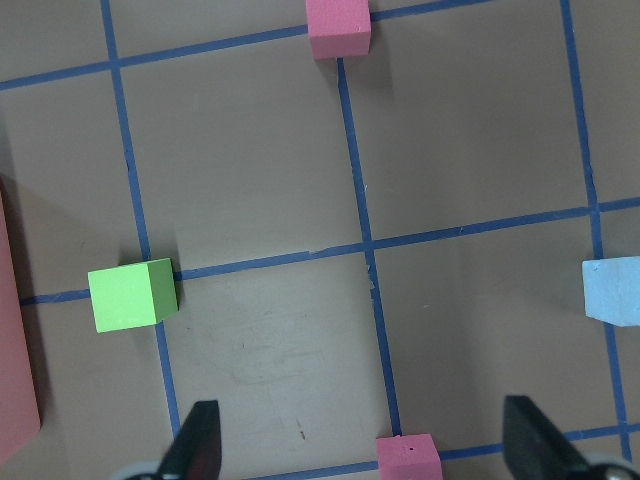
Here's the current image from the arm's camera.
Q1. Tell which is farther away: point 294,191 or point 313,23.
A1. Farther: point 294,191

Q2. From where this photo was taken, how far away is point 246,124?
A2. Close to 19.7 inches.

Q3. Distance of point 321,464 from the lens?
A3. 20.1 inches, roughly.

